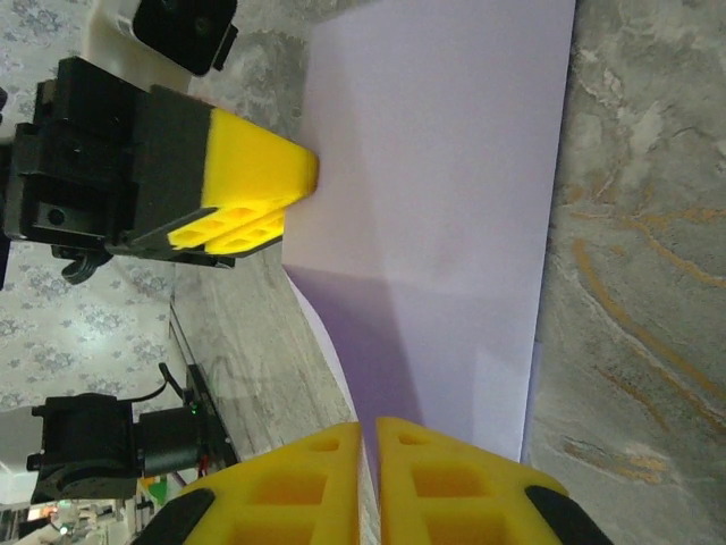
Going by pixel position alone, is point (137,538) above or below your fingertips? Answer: Below.
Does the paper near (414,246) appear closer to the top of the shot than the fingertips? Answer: Yes.
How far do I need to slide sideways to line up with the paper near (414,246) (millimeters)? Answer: Right by 15 millimeters.
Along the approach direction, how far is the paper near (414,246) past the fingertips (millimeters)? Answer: Approx. 65 millimeters.
